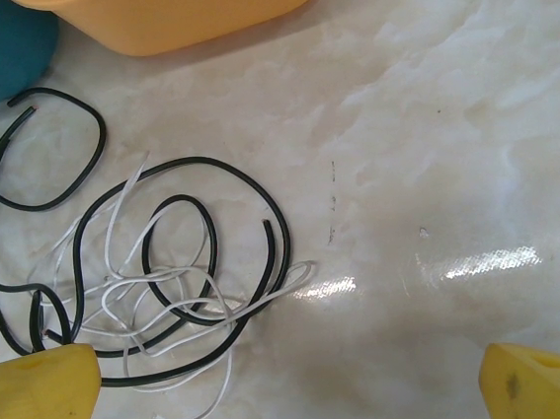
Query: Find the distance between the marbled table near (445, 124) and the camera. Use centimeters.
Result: 17.1 cm
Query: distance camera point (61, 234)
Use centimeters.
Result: 21.3 cm
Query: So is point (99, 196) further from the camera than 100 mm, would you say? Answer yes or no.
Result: yes
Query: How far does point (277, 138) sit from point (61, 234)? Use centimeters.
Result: 12.9 cm
